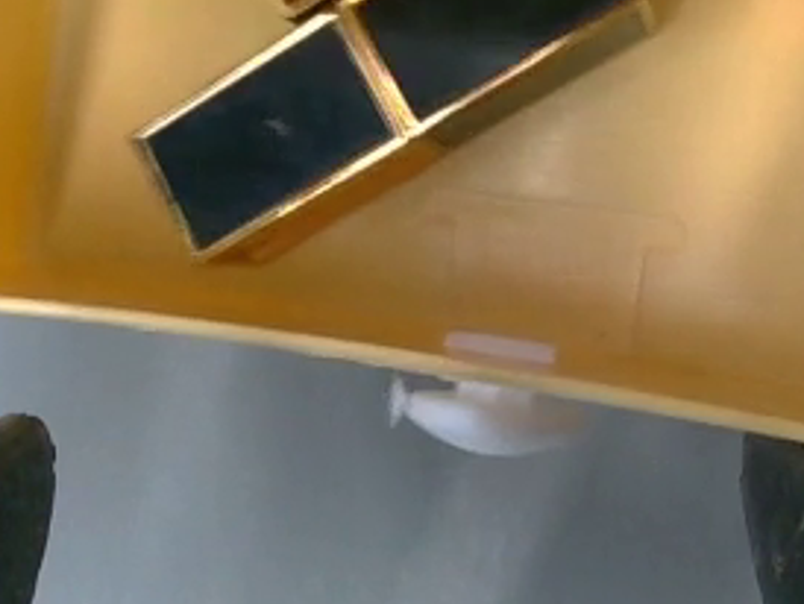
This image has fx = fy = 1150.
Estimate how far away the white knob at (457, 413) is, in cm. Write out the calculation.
True size ≈ 3.0 cm
Endpoints: (389, 400), (571, 436)
Size in pixels = √((571 - 389)² + (436 - 400)²) = 186 px
Distance = focal length · true size / size in pixels = 1150 · 3.0 / 186 = 18.5 cm
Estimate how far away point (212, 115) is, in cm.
17.0
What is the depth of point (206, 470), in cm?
20.0
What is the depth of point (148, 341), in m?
0.20
